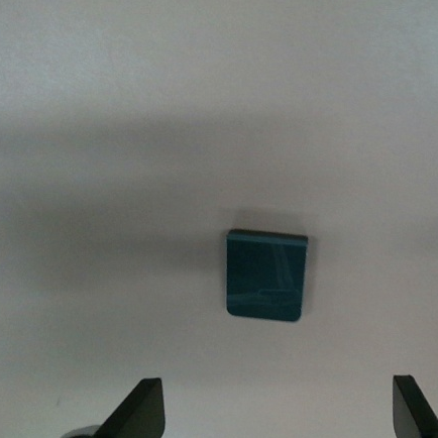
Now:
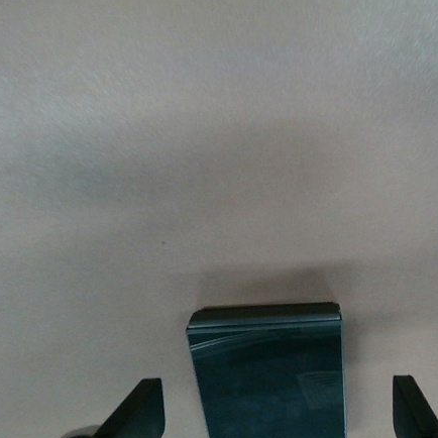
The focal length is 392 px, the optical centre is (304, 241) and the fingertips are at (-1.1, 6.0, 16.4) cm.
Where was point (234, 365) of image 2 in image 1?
[247, 260]
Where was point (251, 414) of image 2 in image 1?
[251, 289]
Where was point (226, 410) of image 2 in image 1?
[239, 283]
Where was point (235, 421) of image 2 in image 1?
[242, 292]
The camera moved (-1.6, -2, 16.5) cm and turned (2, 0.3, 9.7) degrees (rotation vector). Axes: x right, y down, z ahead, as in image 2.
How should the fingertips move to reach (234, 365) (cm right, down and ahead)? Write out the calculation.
In image 1: (247, 260)
Lens distortion: small
Without the rotation = (247, 260) rotated by (-2, -0.3, -9.7) degrees = (250, 283)
Disparity in y = 283 - 365 = -82 px
Pixels from centre = 283 - 241 = 42 px
Depth = (focal length × move down - pixels from centre × move ahead) / disparity = (392 × (-2) - 42 × 16.5) / (-82) = (-784 - 693) / (-82) = -1477 / (-82) = 18.0 cm
Right of the camera = (x - centre x) × depth / focal length = (234 - 304) × 18.0 / 392 = -3.2 cm
Down from the camera = (y - centre y) × depth / focal length = (365 - 241) × 18.0 / 392 = 5.7 cm
Offset = (right, down, depth) - fingertips = (-3.2, 5.7, 18.0) - (-1.1, 6.0, 16.4) = (-2.1, -0.3, 1.6) cm
Between the fingers? no
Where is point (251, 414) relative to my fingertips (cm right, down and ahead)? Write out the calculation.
In image 1: (251, 289)
Lens distortion: small
Without the rotation = (251, 289) rotated by (-2, -0.3, -9.7) degrees = (259, 311)
Disparity in y = 311 - 414 = -103 px
Pixels from centre = 311 - 241 = 70 px
Depth = (focal length × move down - pixels from centre × move ahead) / disparity = (392 × (-2) - 70 × 16.5) / (-103) = (-784 - 1155) / (-103) = -1939 / (-103) = 18.8 cm
Right of the camera = (x - centre x) × depth / focal length = (251 - 304) × 18.8 / 392 = -2.5 cm
Down from the camera = (y - centre y) × depth / focal length = (414 - 241) × 18.8 / 392 = 8.3 cm
Offset = (right, down, depth) - fingertips = (-2.5, 8.3, 18.8) - (-1.1, 6.0, 16.4) = (-1.4, 2.3, 2.4) cm
Between the fingers? no
